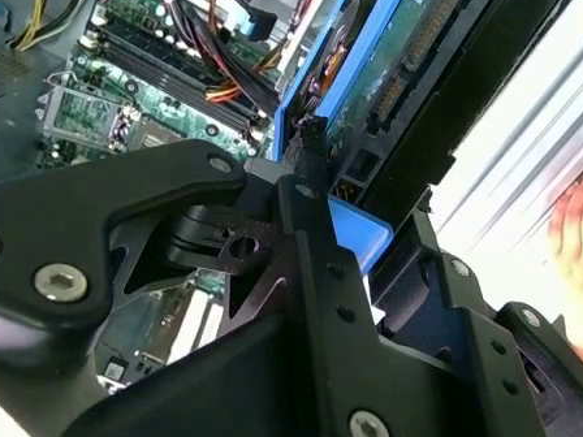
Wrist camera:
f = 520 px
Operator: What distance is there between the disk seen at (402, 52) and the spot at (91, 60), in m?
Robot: 0.377m
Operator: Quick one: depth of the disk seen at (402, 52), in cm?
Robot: 11.4cm
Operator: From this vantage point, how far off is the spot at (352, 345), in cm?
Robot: 7.6cm
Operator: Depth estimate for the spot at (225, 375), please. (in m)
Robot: 0.070m
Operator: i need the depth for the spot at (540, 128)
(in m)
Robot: 0.441m
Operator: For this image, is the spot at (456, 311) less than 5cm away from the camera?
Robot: no
